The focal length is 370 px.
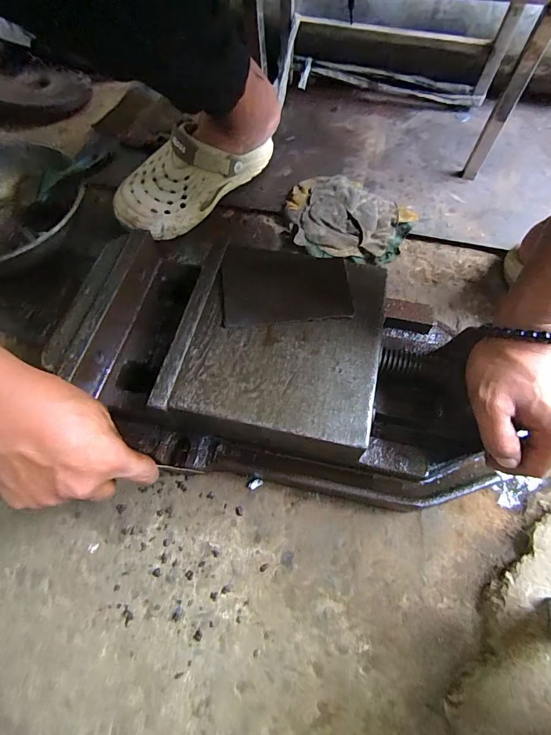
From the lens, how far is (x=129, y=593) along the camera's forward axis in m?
0.336

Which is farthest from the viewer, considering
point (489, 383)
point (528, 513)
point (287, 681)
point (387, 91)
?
point (387, 91)

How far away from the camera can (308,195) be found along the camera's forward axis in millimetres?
541

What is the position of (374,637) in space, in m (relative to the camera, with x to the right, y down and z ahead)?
(0.085, 0.231, 0.314)

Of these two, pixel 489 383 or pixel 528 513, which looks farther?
pixel 528 513

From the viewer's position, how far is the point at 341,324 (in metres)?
0.317

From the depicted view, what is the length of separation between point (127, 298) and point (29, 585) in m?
0.284

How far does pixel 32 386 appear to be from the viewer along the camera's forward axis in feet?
0.756

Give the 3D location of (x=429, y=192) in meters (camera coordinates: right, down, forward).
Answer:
(0.233, -0.265, 0.557)

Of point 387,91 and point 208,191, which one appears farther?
point 387,91

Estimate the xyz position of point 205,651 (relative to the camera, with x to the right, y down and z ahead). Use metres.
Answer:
(-0.060, 0.243, 0.315)

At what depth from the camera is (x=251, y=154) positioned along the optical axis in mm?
531

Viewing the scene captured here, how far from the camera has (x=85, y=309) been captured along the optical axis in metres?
0.334

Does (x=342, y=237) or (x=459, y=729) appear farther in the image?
(x=342, y=237)

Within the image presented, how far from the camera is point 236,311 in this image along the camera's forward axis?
32.2 centimetres

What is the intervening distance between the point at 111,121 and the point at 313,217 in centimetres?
44.5

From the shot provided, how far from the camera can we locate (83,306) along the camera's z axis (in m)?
0.337

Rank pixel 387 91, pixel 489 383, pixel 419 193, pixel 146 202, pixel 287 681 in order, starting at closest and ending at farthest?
pixel 489 383 → pixel 287 681 → pixel 146 202 → pixel 419 193 → pixel 387 91

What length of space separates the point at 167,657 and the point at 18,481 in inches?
8.14

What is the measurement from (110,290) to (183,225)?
21.4cm

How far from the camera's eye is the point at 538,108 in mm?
659

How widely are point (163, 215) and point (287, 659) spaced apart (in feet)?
1.673

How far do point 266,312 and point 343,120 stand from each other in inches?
20.54
